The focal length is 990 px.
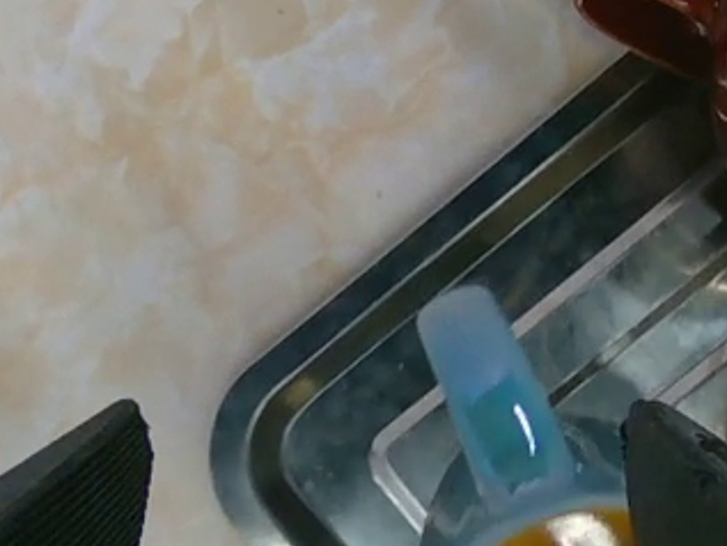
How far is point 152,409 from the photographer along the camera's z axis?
1.012ft

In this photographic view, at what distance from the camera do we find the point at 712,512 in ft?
0.36

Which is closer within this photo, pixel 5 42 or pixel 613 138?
pixel 613 138

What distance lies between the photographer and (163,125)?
308mm

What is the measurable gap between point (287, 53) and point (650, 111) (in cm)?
11.0

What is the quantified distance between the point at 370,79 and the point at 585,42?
0.07 m

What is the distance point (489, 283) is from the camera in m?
0.30

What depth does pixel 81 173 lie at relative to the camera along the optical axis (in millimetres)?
311

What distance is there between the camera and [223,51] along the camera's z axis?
30.6cm

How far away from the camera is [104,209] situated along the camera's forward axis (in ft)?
1.02

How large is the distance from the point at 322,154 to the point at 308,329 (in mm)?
53

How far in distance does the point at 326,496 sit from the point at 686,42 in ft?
0.54

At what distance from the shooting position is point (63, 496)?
0.11 metres

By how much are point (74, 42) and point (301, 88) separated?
0.07 metres

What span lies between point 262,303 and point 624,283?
0.11m

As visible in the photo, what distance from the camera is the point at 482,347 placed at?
20.9cm

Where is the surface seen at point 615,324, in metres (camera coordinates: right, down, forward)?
(0.075, 0.015, 0.293)

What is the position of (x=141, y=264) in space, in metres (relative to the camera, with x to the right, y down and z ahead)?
(-0.069, -0.002, 0.309)

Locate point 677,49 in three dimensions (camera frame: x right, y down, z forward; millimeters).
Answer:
(83, -59, 260)
